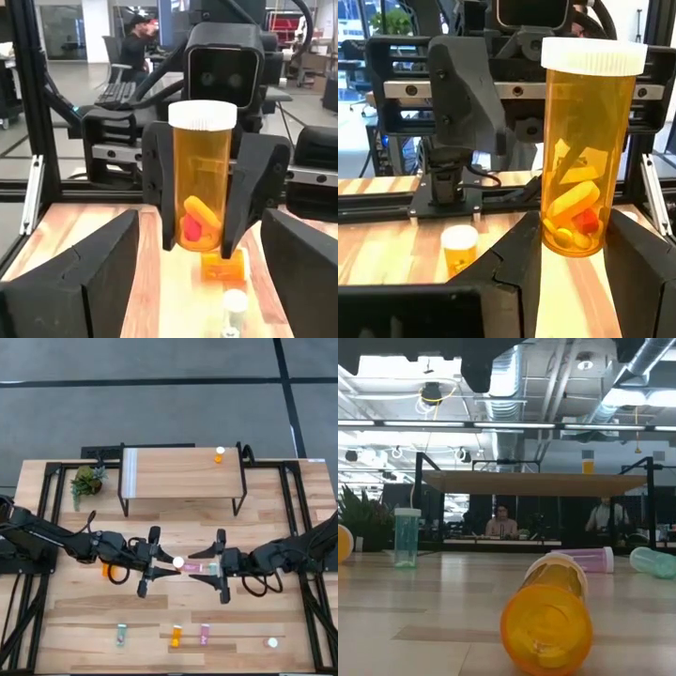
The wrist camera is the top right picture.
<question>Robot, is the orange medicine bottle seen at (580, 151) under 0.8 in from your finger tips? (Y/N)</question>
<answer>N.</answer>
